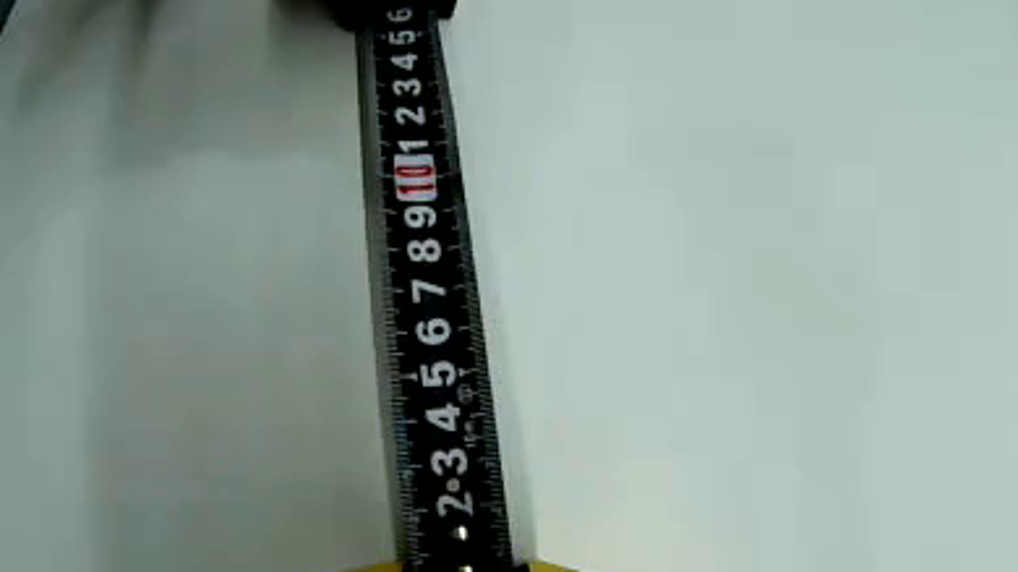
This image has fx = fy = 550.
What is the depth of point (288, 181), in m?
0.15
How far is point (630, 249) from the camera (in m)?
0.14
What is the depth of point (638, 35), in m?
0.16
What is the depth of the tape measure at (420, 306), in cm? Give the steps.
Actual span ≈ 2.3 cm
Edges: (376, 312), (477, 299)
Span in pixels = √((477 - 376)² + (312 - 299)²) = 102 px
Depth = focal length · actual span / span in pixels = 550 · 2.3 / 102 = 12.4 cm
